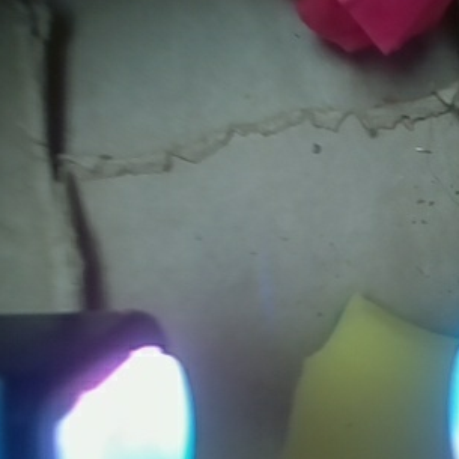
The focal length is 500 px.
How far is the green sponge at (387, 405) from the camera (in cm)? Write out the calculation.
Actual size ≈ 4.0 cm
Opposite edges: (293, 405), (446, 406)
Apparent size = √((446 − 293)² + (406 − 405)²) = 153 px
Depth = focal length × actual size / apparent size = 500 × 4.0 / 153 = 13.1 cm
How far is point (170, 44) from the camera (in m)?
0.13
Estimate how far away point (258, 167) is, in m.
0.13
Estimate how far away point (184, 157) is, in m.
0.13
